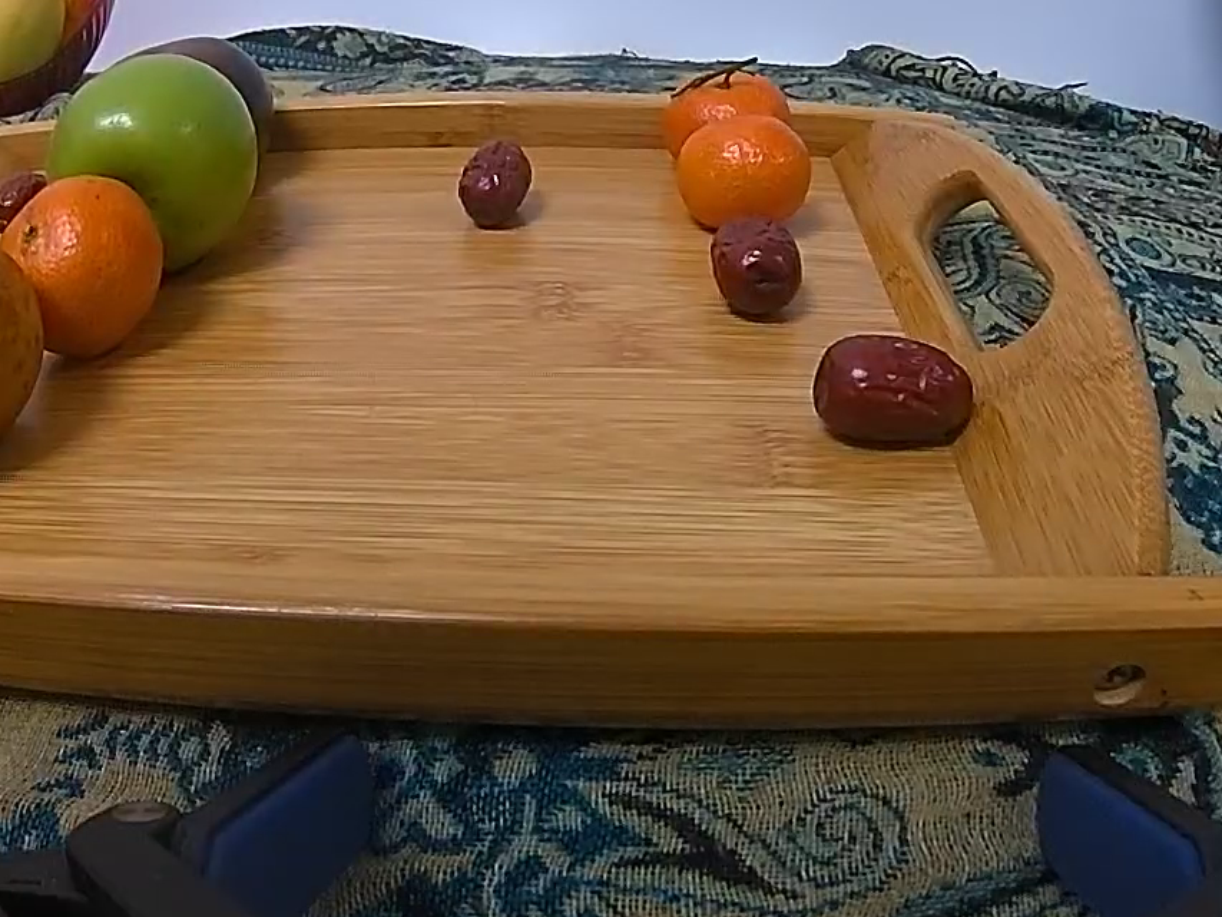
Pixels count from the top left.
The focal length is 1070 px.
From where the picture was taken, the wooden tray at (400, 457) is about 19 centimeters away.
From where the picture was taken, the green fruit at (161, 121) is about 22 centimeters away.
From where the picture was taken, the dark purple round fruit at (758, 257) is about 24 centimeters away.
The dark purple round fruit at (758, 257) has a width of 2 centimeters.
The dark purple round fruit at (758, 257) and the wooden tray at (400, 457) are 9 centimeters apart.
